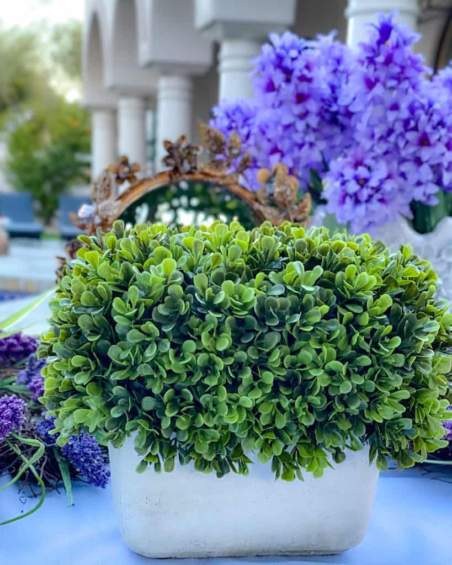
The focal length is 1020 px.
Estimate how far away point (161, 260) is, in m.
0.783
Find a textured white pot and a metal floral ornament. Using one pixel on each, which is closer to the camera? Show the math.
Textured white pot: at (240, 509), depth ≈ 79.2 cm
Metal floral ornament: at (191, 169), depth ≈ 117.6 cm
Depths: 79.2 < 117.6
Closer to the camera: textured white pot
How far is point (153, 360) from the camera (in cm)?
76.0
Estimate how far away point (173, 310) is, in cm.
75.9
